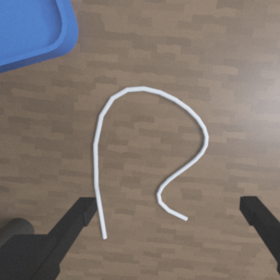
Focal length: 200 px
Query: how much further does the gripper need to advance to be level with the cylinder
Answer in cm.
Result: 9.8 cm
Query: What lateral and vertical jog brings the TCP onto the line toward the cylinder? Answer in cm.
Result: left by 22.0 cm, down by 10.5 cm
